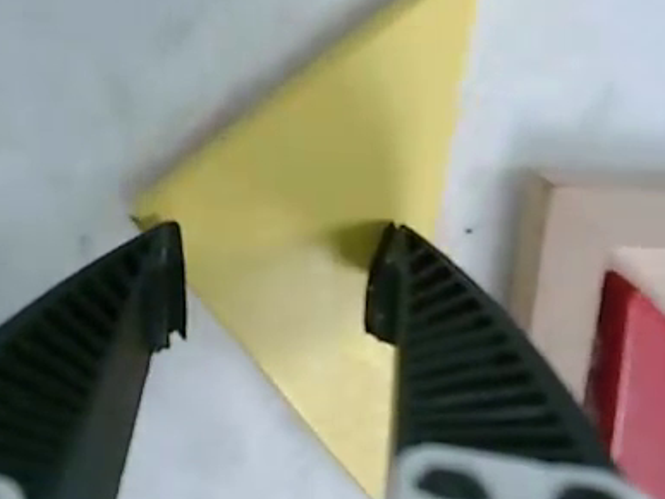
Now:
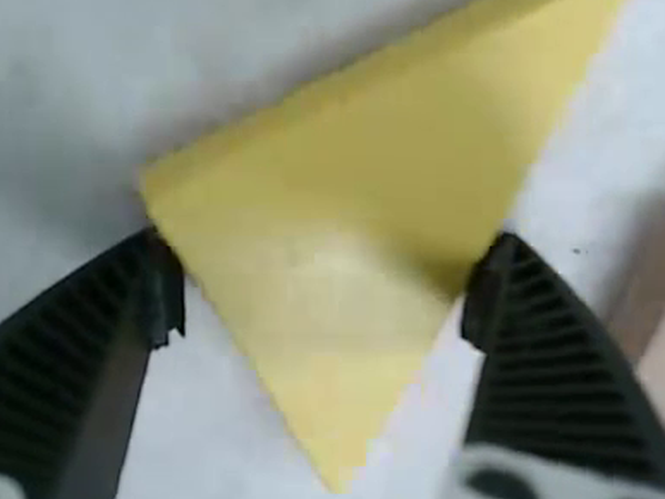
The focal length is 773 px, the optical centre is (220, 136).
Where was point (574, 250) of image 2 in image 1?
[467, 230]
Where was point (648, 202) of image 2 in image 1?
[513, 177]
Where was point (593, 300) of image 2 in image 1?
[489, 278]
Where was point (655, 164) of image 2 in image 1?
[506, 142]
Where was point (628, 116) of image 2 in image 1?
[470, 101]
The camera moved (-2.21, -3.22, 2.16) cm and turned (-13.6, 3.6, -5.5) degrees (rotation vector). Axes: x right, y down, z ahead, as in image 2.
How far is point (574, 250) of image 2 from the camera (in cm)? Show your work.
Same point in image 1: (467, 230)
Lens distortion: small
With the camera's turn undone = (467, 230) rotated by (13.6, -3.6, 5.5) degrees = (412, 66)
Disparity in y = 66 - 250 = -184 px
Pixels from centre = 66 - 136 = -70 px
Depth = (focal length · move down - pixels from centre · move ahead) / disparity = (773 · (-3.22) - (-70) · 2.16) / (-184) = (-2489.06 - (-151.2)) / (-184) = -2337.86 / (-184) = 12.7 cm
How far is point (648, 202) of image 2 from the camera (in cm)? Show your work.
Same point in image 1: (513, 177)
Lens distortion: small
With the camera's turn undone = (513, 177) rotated by (13.6, -3.6, 5.5) degrees = (465, 19)
Disparity in x = 465 - 648 = -183 px
Pixels from centre = 465 - 220 = 245 px
Depth = (focal length · move right - pixels from centre · move ahead) / disparity = (773 · (-2.21) - 245 · 2.16) / (-183) = (-1708.33 - 529.2) / (-183) = -2237.53 / (-183) = 12.2 cm
